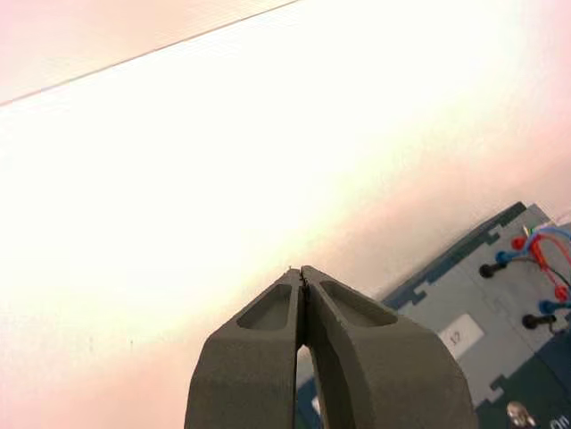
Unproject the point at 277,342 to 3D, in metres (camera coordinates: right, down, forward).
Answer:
(-0.002, 0.028, 0.083)

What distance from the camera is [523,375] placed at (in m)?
0.333

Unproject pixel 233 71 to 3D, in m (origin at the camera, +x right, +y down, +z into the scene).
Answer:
(-0.072, -0.196, 0.528)

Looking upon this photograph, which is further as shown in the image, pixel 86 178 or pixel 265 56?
pixel 265 56

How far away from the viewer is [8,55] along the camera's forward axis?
1.446 feet

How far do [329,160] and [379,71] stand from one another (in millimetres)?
161

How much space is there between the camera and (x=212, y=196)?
0.464 meters

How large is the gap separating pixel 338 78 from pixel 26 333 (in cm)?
48.8

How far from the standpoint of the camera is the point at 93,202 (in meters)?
0.451

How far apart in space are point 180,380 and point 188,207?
19.0 centimetres

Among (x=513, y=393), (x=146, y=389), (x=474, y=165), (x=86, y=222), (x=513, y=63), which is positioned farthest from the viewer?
(x=513, y=63)

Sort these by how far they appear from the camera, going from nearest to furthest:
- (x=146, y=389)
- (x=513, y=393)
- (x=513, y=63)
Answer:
(x=513, y=393)
(x=146, y=389)
(x=513, y=63)

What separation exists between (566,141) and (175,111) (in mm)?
523

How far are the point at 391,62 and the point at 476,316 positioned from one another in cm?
36.9

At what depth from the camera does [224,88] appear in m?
0.518

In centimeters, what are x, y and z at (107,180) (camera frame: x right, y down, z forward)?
(-21.6, -4.1, 46.2)

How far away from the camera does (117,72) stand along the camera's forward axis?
0.515 m

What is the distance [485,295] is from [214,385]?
13.78 inches

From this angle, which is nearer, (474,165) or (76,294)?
(76,294)

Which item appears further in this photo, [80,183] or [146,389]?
[80,183]

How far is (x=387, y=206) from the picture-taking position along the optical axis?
47.5 centimetres

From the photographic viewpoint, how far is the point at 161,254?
43.6 cm

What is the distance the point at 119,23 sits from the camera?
47.4 centimetres
